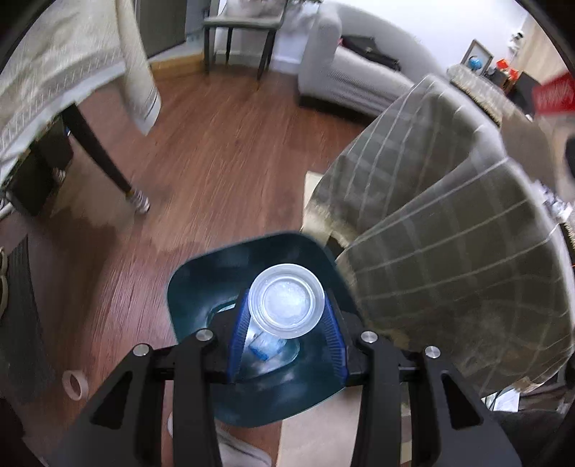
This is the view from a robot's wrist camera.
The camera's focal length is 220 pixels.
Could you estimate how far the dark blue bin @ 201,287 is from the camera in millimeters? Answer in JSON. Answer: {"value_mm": 337}
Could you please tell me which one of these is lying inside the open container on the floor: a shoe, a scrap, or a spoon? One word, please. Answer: Scrap
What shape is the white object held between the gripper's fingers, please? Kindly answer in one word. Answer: Round
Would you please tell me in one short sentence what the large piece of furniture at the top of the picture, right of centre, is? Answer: It is a grey sofa.
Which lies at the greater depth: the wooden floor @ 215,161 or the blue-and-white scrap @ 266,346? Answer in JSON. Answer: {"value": "wooden floor"}
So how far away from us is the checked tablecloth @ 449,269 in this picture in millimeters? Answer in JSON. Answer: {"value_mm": 144}
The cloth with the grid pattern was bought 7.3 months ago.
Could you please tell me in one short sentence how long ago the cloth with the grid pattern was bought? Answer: It was bought 7.3 months ago.
